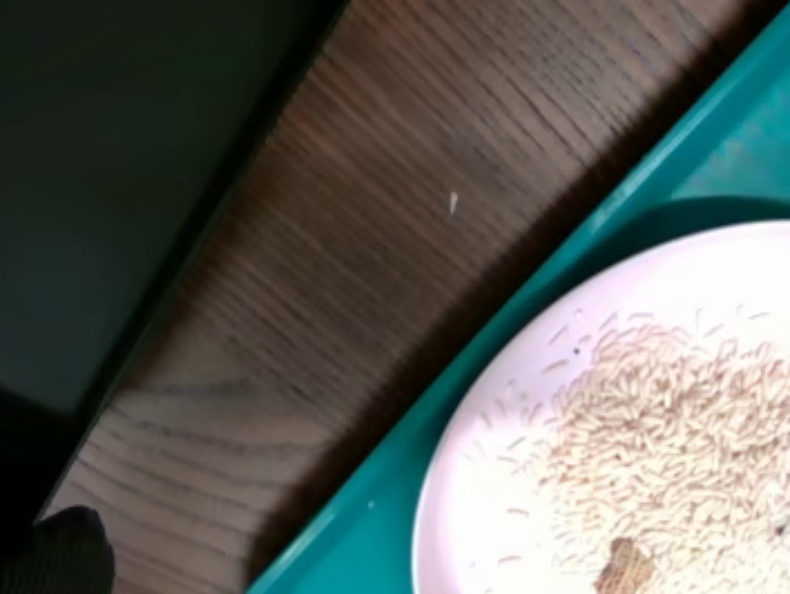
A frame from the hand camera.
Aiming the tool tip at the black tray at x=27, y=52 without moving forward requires ten centimetres left and five centimetres up.
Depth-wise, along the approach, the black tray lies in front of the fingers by eleven centimetres.
